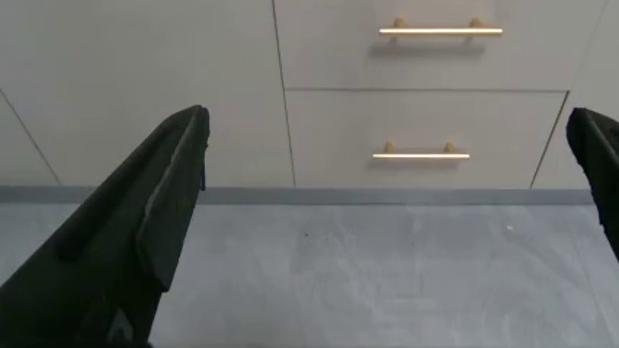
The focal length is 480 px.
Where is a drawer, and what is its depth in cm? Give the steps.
Pixel: (496, 124)
Opposite edges: (291, 139), (547, 139)
Size in pixels = 547 - 291 = 256 px
Physical size ≈ 42.8 cm
Distance from the camera = focal length · physical size / size in pixels = 480 · 42.8 / 256 = 80.2 cm
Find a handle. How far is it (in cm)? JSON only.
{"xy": [477, 29], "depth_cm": 62.6}
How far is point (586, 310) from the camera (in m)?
0.74
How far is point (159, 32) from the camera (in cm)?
60.9
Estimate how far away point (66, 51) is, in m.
0.63
